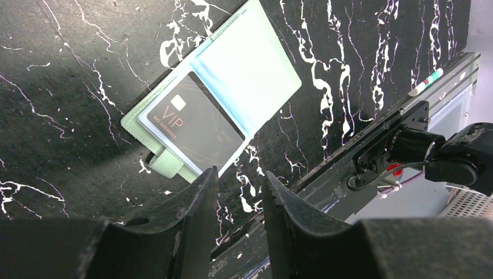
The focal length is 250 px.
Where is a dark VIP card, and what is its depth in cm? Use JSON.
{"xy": [189, 116], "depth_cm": 21.1}
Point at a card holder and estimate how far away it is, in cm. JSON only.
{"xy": [238, 61], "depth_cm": 22.4}
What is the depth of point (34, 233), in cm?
3.2
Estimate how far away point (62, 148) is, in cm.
18.1
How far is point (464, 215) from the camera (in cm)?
62.6
